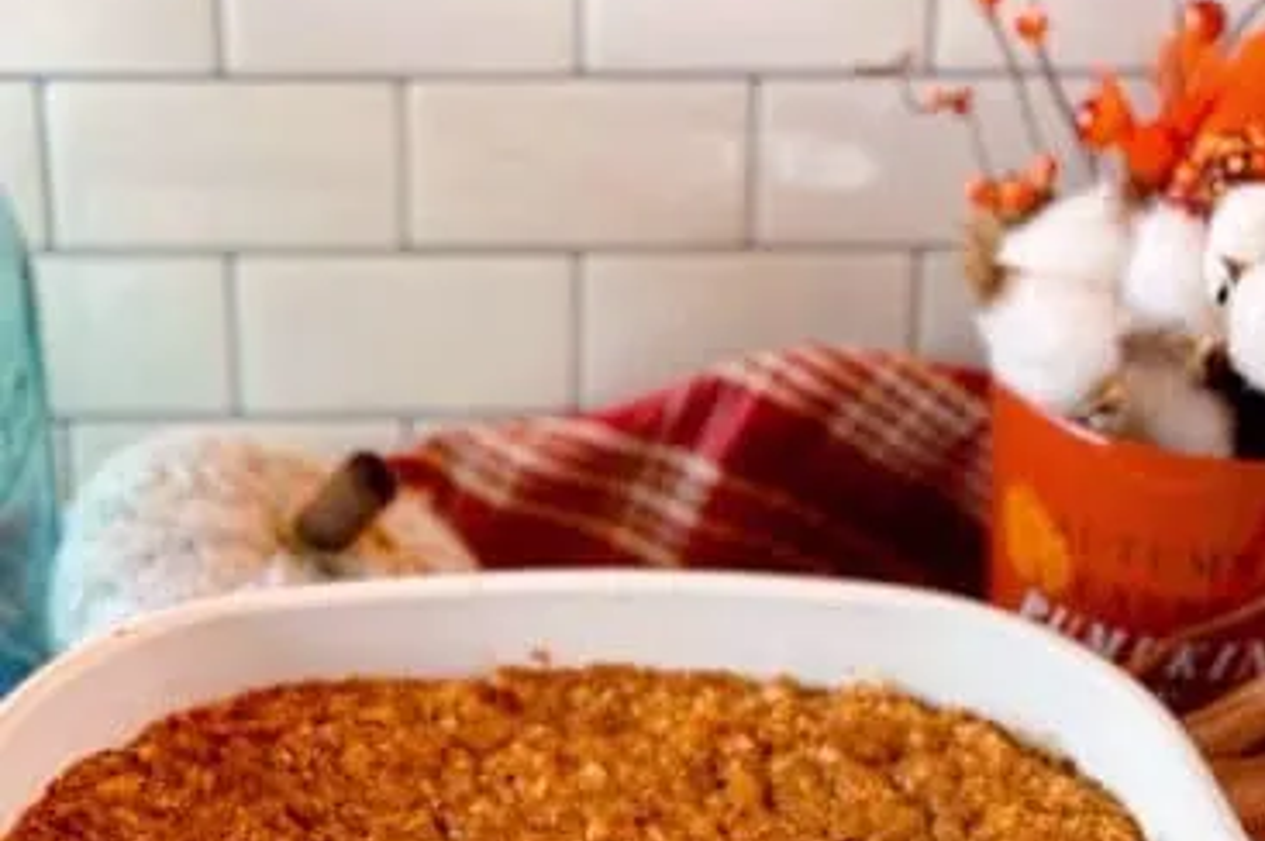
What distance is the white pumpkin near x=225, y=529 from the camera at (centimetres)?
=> Around 139.5 centimetres.
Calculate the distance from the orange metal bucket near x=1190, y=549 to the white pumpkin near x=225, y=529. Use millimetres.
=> Just about 274 millimetres.
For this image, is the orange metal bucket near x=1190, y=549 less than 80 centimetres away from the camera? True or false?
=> false
